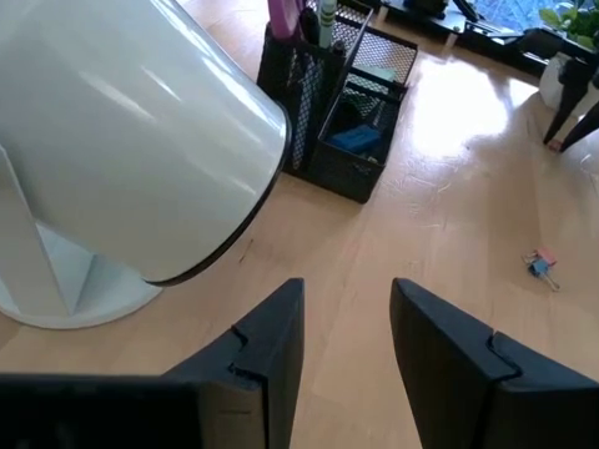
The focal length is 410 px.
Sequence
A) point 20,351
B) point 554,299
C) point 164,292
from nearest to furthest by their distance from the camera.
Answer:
point 20,351
point 164,292
point 554,299

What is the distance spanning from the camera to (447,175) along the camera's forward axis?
0.365 metres

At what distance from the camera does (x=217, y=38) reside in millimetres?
440

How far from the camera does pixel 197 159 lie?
0.146m

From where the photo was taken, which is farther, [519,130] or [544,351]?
[519,130]

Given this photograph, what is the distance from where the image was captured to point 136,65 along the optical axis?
0.131 m

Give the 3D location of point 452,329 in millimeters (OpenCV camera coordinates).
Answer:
(28, 19, 73)

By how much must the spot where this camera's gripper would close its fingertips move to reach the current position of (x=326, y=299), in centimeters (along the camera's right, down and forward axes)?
(0.5, 2.6, 13.5)

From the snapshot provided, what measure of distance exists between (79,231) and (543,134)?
1.644ft

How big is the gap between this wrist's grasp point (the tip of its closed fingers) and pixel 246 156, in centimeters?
7.3

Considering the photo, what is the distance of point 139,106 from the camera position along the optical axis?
0.132 metres

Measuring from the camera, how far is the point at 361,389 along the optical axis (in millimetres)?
211

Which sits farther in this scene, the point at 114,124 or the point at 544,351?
the point at 544,351

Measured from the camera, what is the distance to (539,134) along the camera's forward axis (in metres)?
0.468

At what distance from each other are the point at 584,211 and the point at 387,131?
206mm

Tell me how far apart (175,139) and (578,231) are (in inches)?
14.36

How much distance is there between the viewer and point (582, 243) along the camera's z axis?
34.5cm

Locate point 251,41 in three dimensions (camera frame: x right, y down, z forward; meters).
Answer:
(-0.054, -0.205, 0.454)

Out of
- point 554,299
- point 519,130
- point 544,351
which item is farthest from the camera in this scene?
point 519,130

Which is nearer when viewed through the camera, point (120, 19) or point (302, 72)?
point (120, 19)

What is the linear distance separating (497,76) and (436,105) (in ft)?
0.573

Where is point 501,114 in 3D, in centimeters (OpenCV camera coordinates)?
(24.0, -13.2, 47.9)

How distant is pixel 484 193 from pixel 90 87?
33.1cm

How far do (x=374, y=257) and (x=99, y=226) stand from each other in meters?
0.182

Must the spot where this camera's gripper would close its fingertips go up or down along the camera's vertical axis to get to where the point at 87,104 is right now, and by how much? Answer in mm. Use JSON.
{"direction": "up", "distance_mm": 57}

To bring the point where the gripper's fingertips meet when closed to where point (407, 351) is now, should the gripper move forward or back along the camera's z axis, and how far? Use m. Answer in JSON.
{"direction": "back", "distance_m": 0.022}

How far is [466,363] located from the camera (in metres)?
0.063
